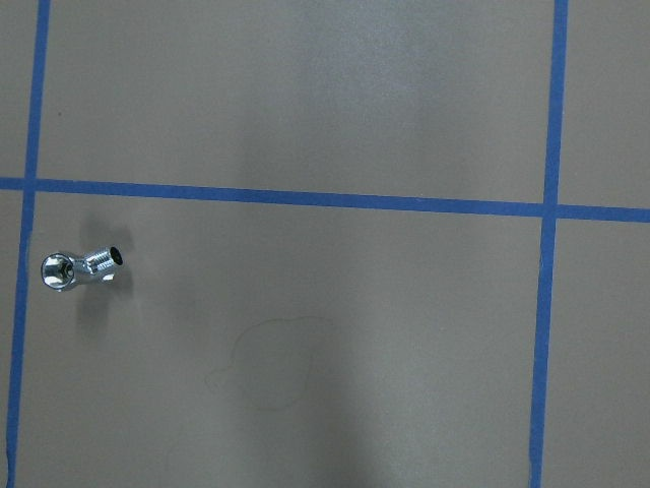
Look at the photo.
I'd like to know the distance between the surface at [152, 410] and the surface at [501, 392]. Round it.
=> 27 cm
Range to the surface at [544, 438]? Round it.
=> 35 cm
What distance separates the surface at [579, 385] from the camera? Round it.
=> 34 cm
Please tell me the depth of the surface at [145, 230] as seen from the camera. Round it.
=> 37 cm
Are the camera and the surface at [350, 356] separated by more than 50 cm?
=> Nope
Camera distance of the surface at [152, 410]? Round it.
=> 37 cm
